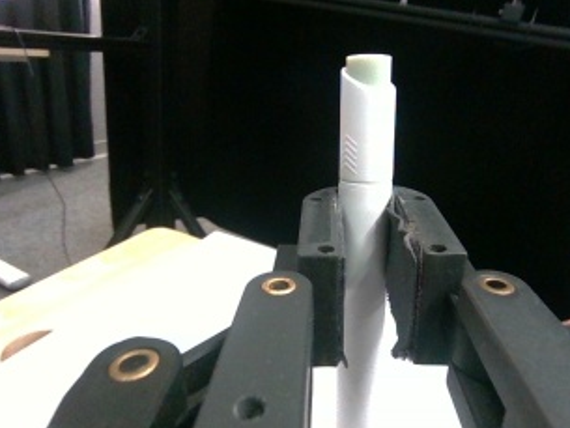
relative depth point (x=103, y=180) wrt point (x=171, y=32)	1.15 m
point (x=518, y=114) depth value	0.88 m
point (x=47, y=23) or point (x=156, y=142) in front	point (x=156, y=142)
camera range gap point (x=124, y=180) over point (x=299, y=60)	0.39 m
